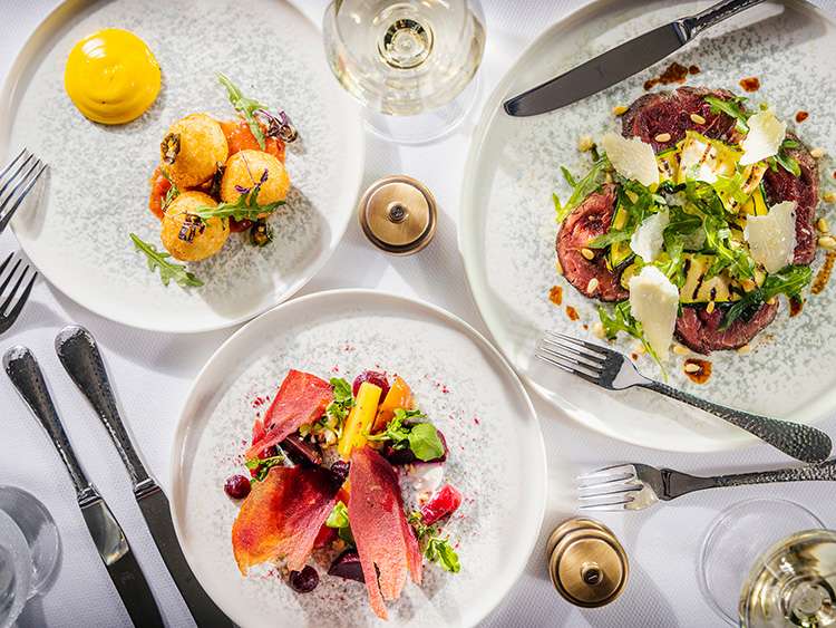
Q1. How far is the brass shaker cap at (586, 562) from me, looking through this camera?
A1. 25.4 in

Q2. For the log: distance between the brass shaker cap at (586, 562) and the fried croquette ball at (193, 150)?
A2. 13.2 in

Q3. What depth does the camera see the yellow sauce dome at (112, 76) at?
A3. 25.3 in

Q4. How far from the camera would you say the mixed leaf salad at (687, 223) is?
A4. 24.8 in

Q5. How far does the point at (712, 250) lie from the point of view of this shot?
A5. 24.9 in

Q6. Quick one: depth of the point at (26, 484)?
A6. 27.2 in

